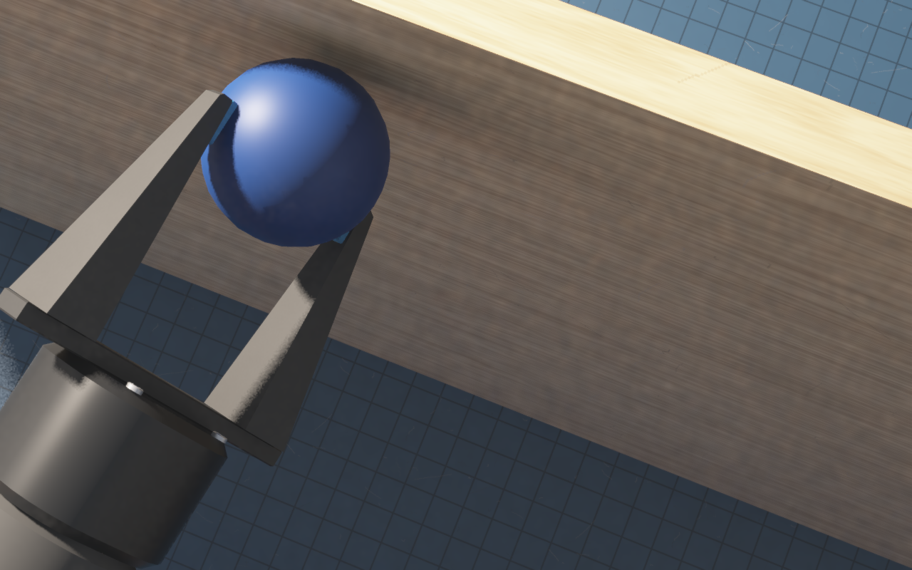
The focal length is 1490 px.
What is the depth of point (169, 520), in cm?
42.5
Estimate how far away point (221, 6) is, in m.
0.45
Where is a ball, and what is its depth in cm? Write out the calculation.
Position in the image: (298, 153)
Opposite edges: (269, 243), (326, 64)
Size in the image = √((326 - 269)² + (243 - 64)²) = 188 px
Actual size ≈ 5.5 cm
Distance from the camera = focal length × actual size / size in the image = 1490 × 5.5 / 188 = 43.6 cm
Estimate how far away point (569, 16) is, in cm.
39.9
